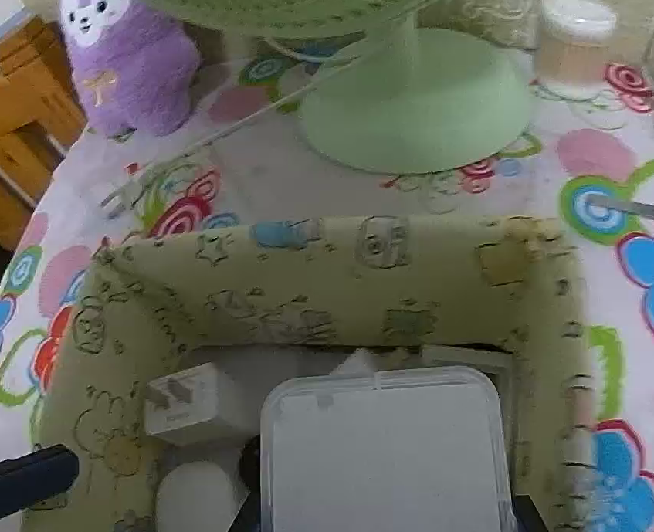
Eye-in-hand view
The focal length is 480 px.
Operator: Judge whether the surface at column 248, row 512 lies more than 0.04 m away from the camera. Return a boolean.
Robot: True
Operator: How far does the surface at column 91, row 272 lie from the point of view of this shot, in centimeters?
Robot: 19.2
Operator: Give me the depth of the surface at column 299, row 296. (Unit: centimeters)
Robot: 19.4
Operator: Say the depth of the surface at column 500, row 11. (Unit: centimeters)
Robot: 35.3
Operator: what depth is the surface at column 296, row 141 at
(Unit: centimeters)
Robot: 35.0
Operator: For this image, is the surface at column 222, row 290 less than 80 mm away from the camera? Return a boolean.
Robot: False
